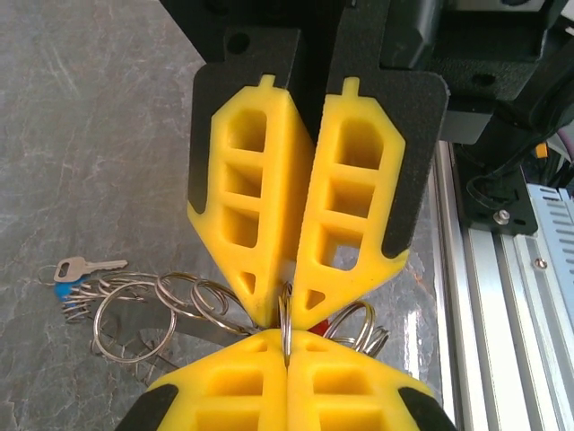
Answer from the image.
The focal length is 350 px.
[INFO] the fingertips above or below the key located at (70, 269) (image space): below
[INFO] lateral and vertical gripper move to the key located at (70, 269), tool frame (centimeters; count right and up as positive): -17.3, -8.8
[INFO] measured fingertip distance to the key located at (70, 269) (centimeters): 25.3
